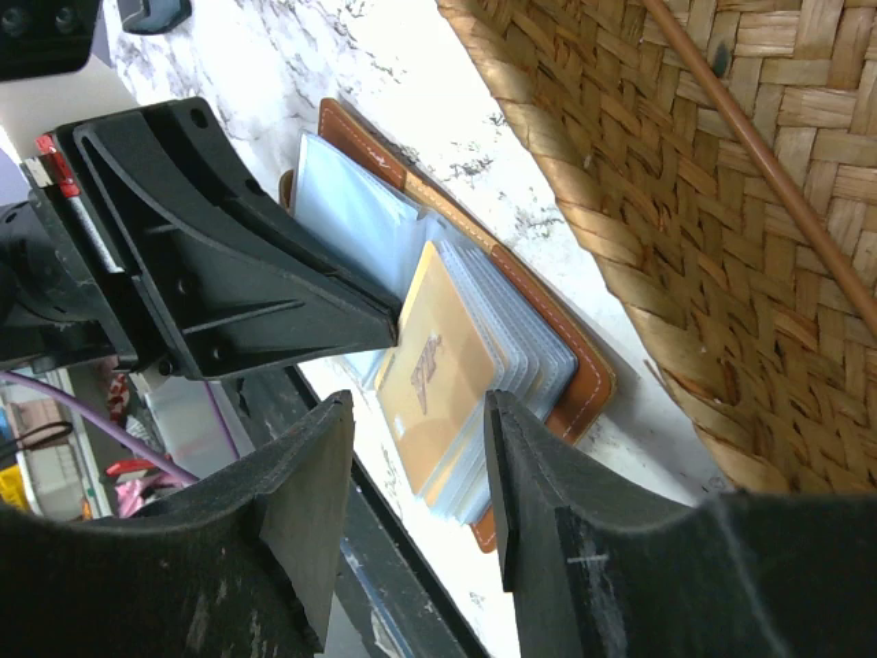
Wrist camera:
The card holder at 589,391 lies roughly 4.6 cm from the fingertips.
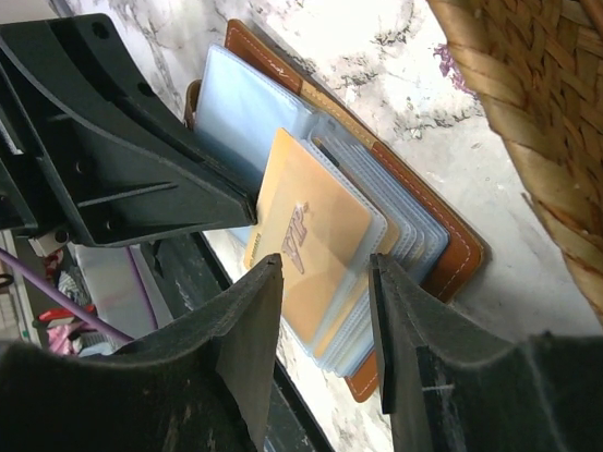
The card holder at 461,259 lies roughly 4.5 cm from the fingertips.
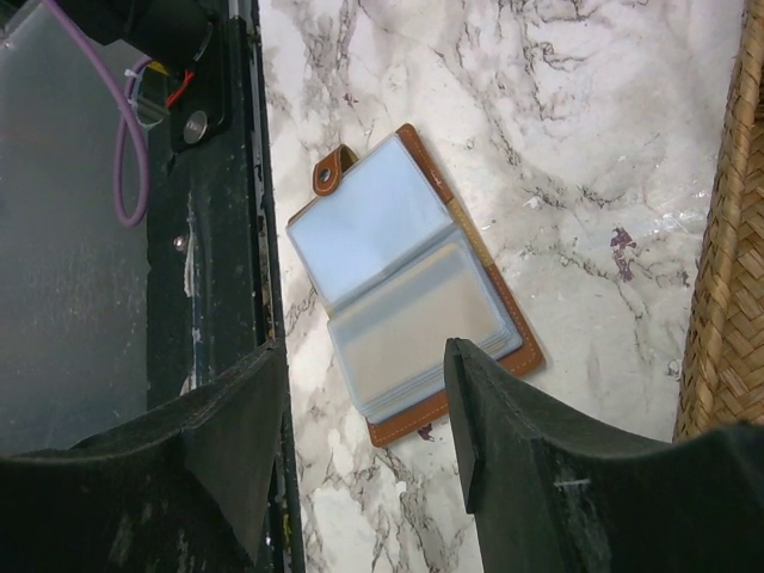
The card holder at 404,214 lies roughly 12.7 cm from the fingertips.
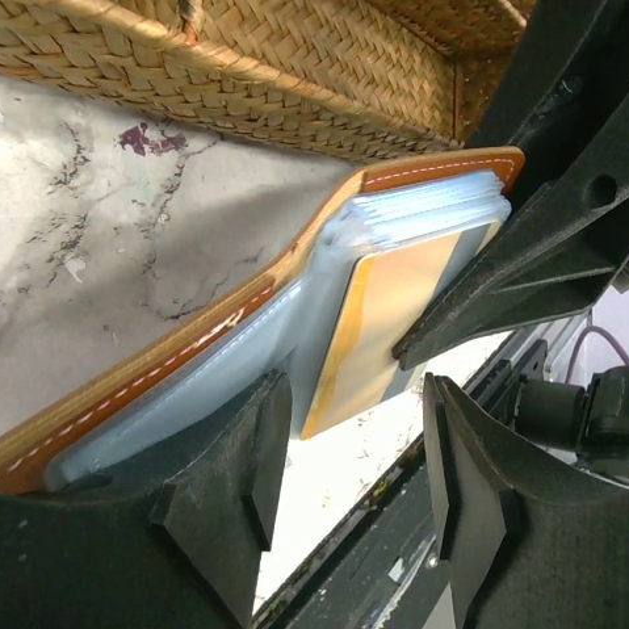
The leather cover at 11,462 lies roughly 8.7 cm from the fingertips.
